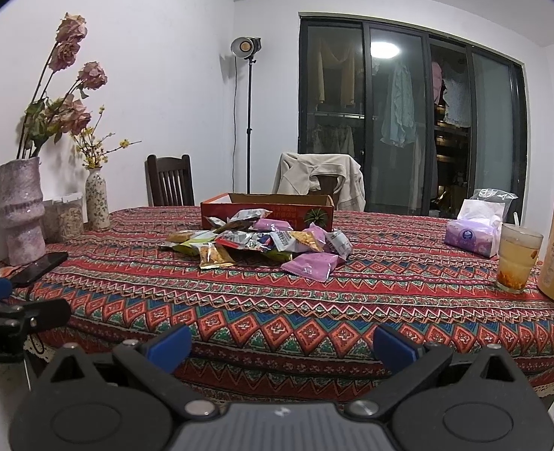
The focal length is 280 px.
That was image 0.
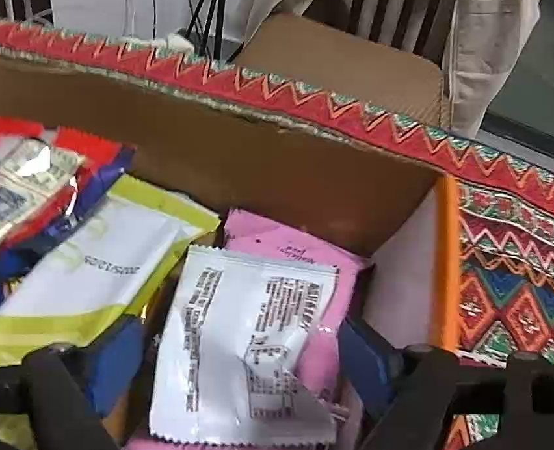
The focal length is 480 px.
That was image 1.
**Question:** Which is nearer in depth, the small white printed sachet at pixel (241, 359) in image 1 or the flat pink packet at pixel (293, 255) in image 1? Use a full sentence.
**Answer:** From the camera's viewpoint, the closer of the small white printed sachet at pixel (241, 359) in image 1 and the flat pink packet at pixel (293, 255) in image 1 is the small white printed sachet.

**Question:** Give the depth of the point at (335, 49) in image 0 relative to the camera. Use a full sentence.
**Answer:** Along the camera's viewing axis, the point at (335, 49) in image 0 is 83.3 inches out.

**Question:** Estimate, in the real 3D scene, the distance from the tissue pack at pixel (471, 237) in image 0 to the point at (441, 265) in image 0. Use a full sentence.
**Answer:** As the crow flies, the tissue pack at pixel (471, 237) in image 0 to the point at (441, 265) in image 0 is 6.6 inches.

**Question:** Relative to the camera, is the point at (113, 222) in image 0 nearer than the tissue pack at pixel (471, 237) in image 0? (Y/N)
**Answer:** N

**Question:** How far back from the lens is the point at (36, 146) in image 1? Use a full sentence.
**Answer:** The point at (36, 146) in image 1 lies at roughly 6.8 inches from the camera.

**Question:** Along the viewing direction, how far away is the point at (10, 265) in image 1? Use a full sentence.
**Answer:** Along the camera's viewing axis, the point at (10, 265) in image 1 is 5.9 inches out.

